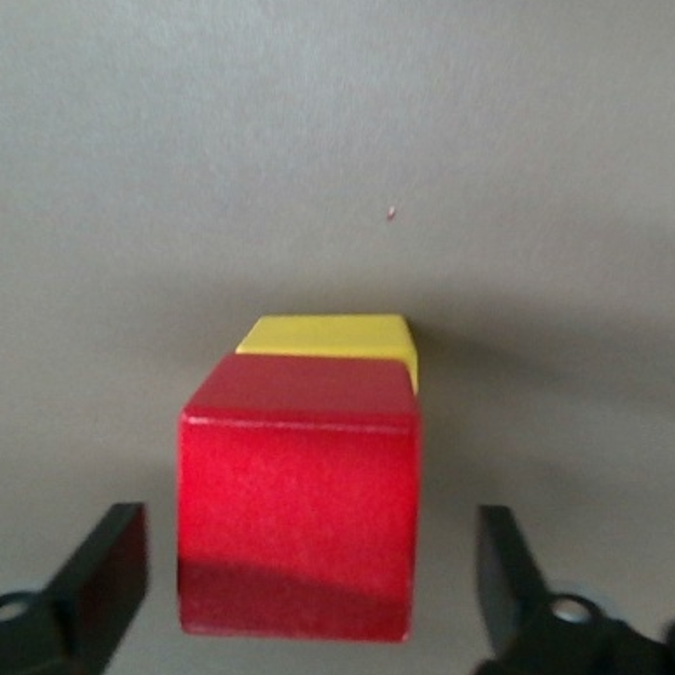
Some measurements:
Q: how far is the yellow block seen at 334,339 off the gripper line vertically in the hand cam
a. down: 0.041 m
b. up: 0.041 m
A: b
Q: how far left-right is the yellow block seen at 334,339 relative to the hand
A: Right: 0.004 m.
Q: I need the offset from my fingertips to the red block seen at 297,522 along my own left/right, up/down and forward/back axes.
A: Left: 0.000 m, up: 0.018 m, back: 0.034 m.
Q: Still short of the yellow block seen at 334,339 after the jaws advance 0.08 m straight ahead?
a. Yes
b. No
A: b
